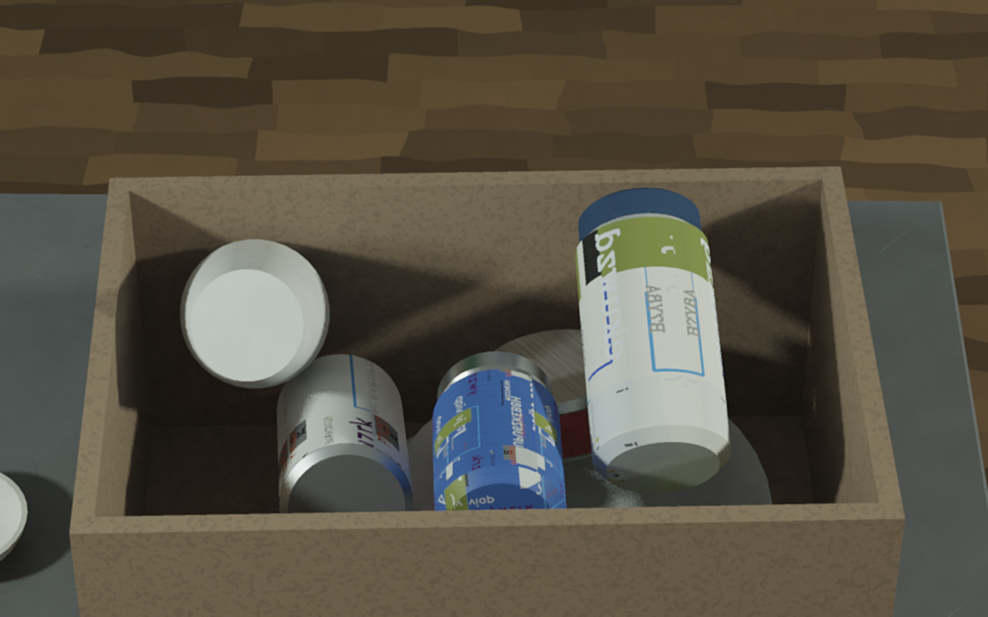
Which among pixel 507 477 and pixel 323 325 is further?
pixel 323 325

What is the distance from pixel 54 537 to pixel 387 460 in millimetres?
228

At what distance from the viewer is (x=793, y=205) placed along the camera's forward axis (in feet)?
5.161

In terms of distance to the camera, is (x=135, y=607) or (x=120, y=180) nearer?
(x=135, y=607)

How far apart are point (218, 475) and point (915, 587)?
37.8 centimetres

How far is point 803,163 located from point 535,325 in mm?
1731

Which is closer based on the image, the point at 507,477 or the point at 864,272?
the point at 507,477

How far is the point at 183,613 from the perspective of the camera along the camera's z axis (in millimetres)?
1402

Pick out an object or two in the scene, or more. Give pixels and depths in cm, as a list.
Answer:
- cup (255, 313): 146.5 cm
- can (342, 439): 147.8 cm

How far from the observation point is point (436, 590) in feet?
4.582

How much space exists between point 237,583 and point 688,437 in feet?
0.743

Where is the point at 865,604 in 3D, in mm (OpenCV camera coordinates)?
(174, 139, 1410)

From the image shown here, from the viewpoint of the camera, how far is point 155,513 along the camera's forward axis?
1.613 metres

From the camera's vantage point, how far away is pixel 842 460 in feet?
4.933

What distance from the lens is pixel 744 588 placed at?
1.401 meters

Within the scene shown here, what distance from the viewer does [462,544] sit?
137.7 cm

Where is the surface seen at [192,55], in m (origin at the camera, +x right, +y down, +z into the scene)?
(-0.347, -0.292, 3.468)

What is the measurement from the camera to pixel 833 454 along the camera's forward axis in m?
1.538
